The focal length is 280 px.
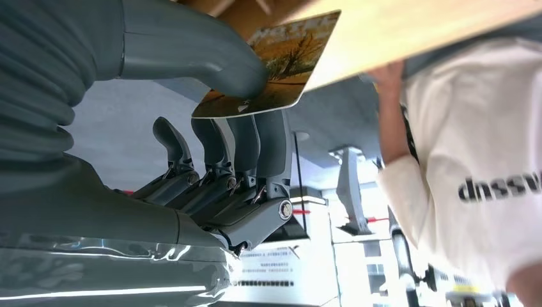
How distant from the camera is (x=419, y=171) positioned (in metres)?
0.645

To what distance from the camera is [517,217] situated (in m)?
0.512

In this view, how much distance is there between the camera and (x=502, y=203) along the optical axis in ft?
1.725

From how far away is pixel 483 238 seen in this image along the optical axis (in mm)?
538

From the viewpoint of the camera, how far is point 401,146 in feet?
2.173

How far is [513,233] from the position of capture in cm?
51.2

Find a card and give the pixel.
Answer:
[282,64]

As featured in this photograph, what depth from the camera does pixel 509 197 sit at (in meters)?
0.521

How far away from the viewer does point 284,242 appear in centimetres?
82.2
